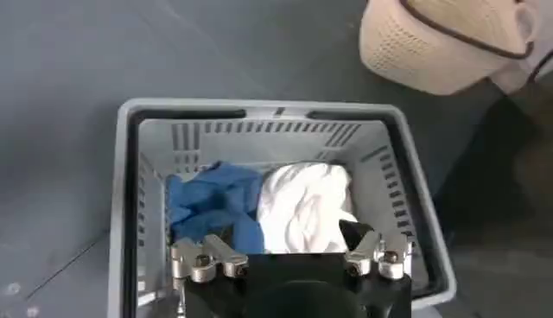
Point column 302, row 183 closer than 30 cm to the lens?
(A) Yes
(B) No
(B) No
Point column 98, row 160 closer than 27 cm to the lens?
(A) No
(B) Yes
(A) No
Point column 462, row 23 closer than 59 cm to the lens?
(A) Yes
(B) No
(B) No
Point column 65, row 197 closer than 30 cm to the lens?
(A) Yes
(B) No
(B) No
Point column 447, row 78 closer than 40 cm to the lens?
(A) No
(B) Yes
(A) No
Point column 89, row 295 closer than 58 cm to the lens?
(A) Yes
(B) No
(A) Yes
